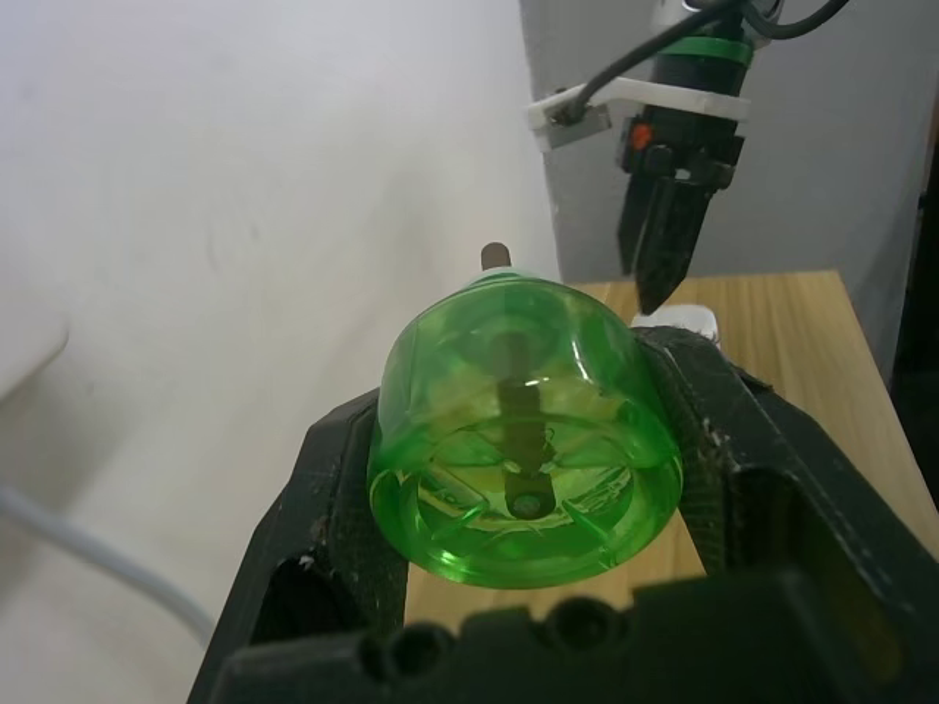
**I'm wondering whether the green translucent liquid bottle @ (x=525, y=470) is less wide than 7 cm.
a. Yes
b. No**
a.

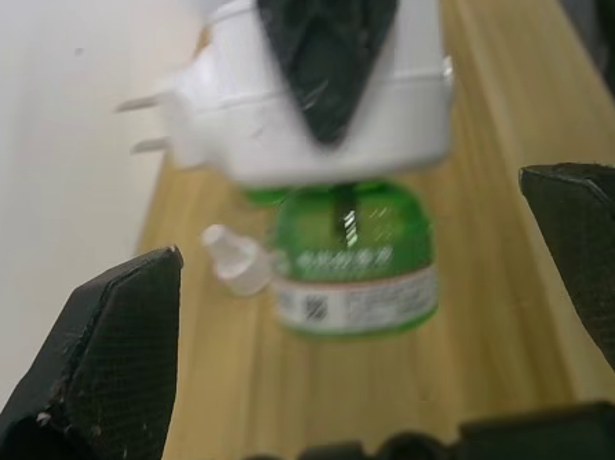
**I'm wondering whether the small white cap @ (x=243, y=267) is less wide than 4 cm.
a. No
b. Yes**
b.

